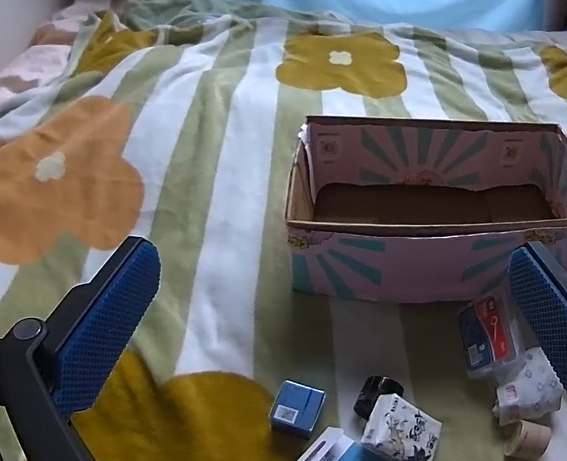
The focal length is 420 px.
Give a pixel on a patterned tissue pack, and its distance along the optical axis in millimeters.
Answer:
(400, 429), 283 millimeters

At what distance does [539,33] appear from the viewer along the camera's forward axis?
859mm

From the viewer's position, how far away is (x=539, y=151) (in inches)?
17.24

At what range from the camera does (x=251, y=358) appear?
37.5 cm

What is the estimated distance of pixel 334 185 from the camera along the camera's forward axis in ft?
1.67

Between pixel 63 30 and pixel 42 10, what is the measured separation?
11.6 centimetres

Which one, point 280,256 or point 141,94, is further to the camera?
point 141,94

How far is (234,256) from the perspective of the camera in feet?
1.48

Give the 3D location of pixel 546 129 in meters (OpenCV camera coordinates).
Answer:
(0.316, -0.107, 0.418)

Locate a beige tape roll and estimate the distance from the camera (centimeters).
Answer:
[524,437], 26.7 centimeters

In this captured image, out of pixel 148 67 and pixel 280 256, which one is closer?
pixel 280 256

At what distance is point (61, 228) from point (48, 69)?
1.256 ft

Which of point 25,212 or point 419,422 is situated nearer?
point 419,422

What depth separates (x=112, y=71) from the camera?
23.59 inches

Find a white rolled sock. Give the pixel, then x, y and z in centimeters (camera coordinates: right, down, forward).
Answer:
[530, 389], at (19.9, 15.1, 29.5)

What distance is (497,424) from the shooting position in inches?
12.16

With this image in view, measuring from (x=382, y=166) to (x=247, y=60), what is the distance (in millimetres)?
417

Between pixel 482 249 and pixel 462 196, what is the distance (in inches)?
6.42

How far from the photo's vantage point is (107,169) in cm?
49.6

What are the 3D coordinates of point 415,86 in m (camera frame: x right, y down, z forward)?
(0.234, -0.250, 0.677)

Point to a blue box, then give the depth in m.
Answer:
[296,407], 0.315 m

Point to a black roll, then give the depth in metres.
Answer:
(377, 391), 0.325 metres

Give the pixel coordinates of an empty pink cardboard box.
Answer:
(443, 257)
